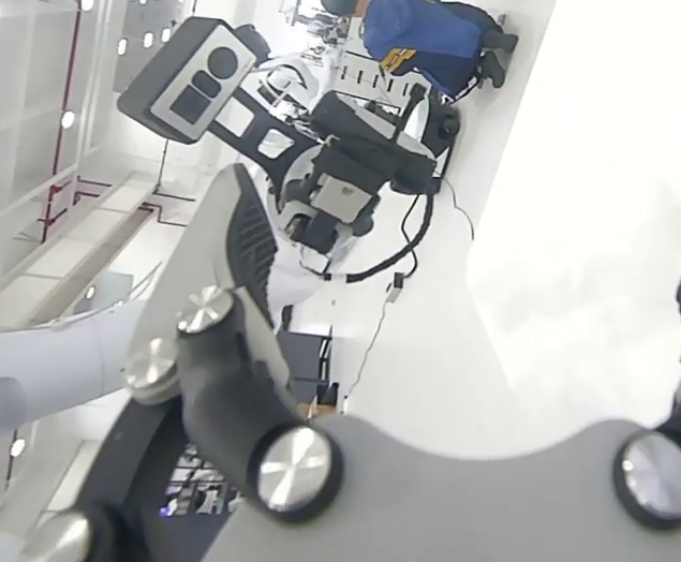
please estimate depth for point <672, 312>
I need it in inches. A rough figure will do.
13 inches
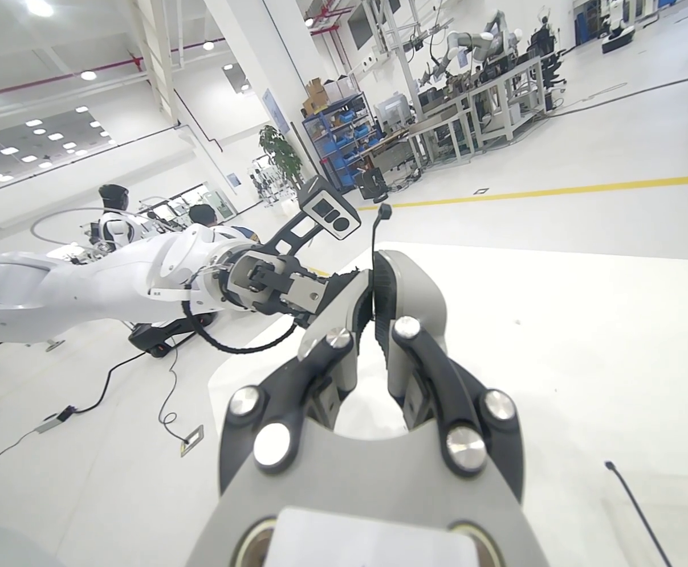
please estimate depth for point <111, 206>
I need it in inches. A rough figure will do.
94 inches
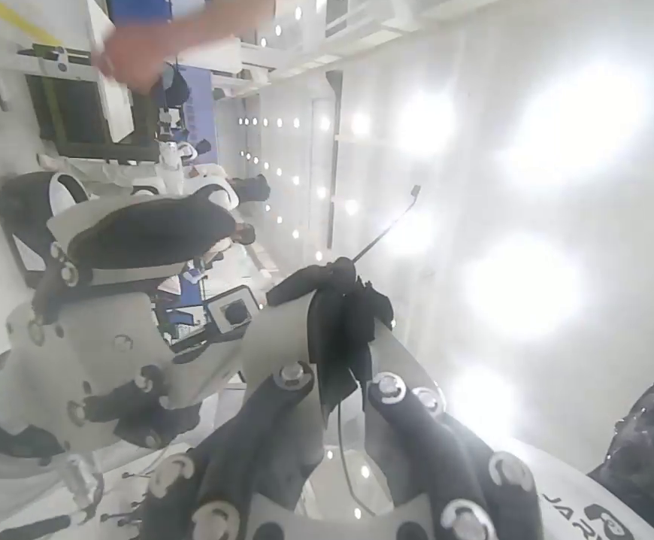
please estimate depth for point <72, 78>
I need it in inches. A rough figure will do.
73 inches
